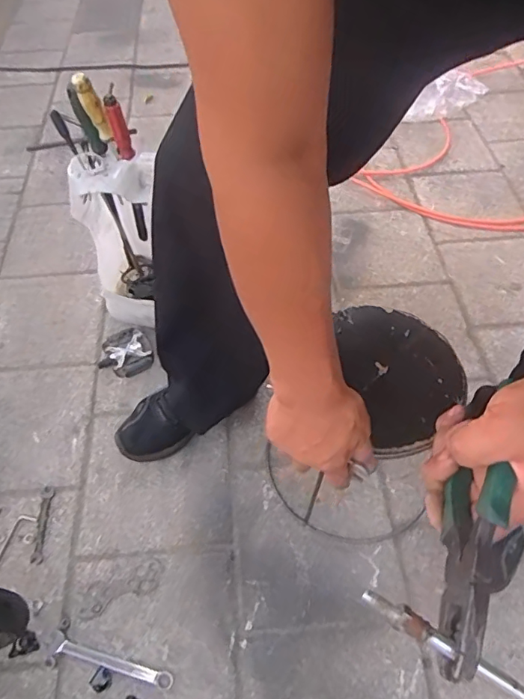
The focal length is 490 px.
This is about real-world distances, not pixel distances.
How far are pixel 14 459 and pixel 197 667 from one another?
1.499ft

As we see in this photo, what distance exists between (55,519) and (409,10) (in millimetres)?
822

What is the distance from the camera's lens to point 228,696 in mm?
656

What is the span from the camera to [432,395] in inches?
23.94

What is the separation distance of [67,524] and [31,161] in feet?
3.327

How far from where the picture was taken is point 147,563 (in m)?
0.756

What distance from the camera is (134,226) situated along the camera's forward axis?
97.9 centimetres

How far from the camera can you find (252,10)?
237 millimetres

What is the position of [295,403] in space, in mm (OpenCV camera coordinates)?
(30, 49, 451)

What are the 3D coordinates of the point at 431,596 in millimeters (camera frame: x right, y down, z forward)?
(244, 355, 712)

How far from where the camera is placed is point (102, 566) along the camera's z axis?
754 mm

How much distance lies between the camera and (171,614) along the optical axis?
2.357ft

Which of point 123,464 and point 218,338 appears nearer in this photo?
point 218,338

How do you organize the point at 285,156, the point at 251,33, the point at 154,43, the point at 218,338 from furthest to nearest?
the point at 154,43, the point at 218,338, the point at 285,156, the point at 251,33

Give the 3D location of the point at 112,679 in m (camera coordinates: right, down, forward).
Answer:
(-0.202, 0.445, 0.668)

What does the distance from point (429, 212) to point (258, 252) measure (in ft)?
3.250

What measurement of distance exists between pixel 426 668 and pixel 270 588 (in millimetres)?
231

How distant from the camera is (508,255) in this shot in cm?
111.1

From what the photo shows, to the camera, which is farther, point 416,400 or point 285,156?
point 416,400

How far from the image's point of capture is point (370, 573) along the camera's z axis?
2.425ft

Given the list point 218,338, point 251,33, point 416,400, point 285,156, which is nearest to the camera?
point 251,33

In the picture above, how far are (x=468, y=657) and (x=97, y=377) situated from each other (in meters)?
0.820

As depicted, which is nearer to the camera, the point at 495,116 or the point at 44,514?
the point at 44,514
